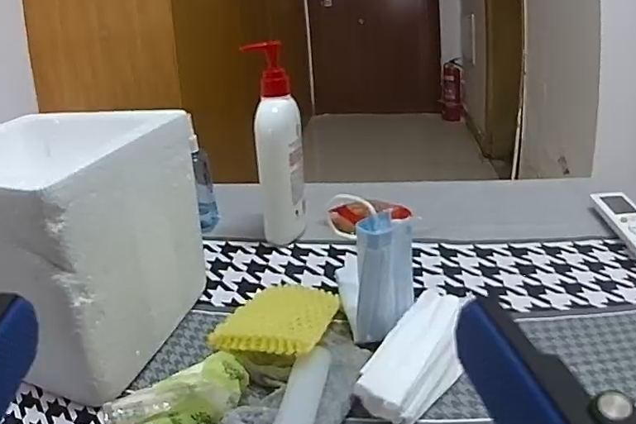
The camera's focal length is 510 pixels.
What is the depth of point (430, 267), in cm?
43.1
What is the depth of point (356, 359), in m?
0.301
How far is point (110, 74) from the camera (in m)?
1.659
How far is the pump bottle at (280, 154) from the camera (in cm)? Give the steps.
Real size ≈ 19.8 cm
Edges: (266, 42), (291, 241)
Apparent size = √((291 − 266)² + (241 − 42)²) = 201 px
Distance from the camera = focal length × real size ÷ apparent size = 510 × 19.8 ÷ 201 = 50.2 cm
